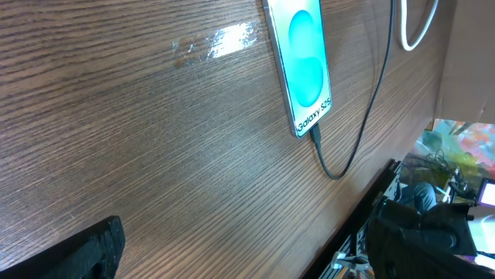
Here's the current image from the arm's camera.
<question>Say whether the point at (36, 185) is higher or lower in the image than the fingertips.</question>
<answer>Higher.</answer>
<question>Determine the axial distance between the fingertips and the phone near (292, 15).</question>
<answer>Approx. 0.173 m.</answer>
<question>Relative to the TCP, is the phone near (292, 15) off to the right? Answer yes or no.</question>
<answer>Yes.</answer>
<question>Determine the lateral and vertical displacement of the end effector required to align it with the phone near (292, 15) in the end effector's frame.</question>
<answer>Right 0.039 m; up 0.074 m.</answer>
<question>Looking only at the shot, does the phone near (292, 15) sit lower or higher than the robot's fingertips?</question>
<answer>Higher.</answer>
